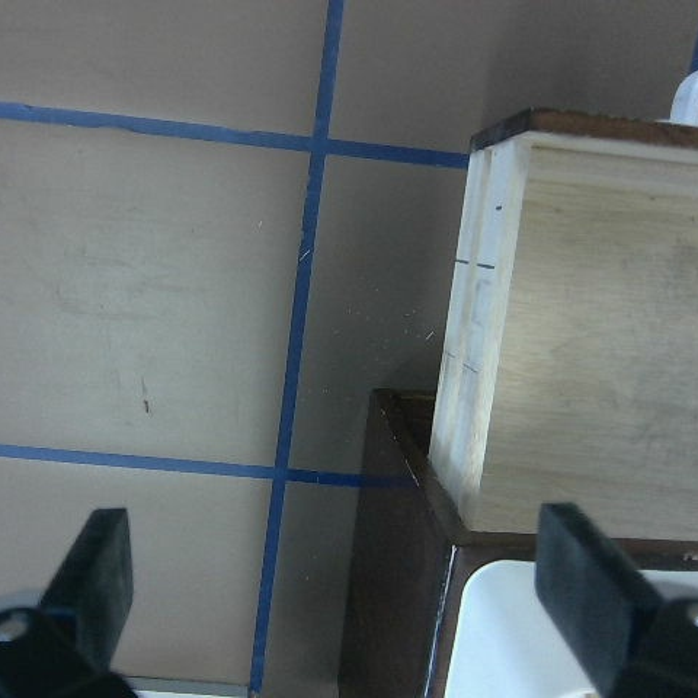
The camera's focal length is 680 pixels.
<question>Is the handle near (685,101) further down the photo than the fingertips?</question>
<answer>no</answer>
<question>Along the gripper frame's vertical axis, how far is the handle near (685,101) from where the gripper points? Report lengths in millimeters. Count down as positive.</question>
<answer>-117</answer>
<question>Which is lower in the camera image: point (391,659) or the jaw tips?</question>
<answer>point (391,659)</answer>
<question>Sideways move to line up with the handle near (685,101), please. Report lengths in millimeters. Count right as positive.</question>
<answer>+166</answer>
